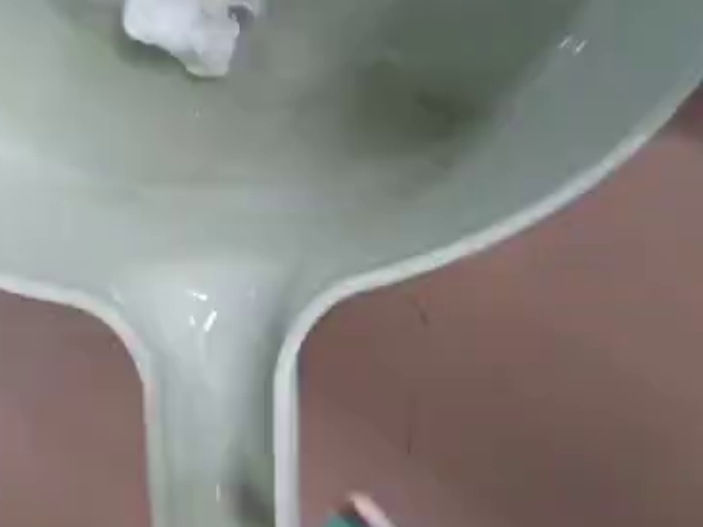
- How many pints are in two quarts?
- Four pints
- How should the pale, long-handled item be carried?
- Level, by its handle
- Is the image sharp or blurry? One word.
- Blurry
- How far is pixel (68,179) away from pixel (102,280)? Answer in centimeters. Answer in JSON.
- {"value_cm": 4.3}
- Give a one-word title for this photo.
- Cleanup
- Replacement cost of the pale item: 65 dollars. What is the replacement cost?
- The replacement cost is 65 dollars.
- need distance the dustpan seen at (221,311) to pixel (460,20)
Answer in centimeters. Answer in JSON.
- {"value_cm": 9.5}
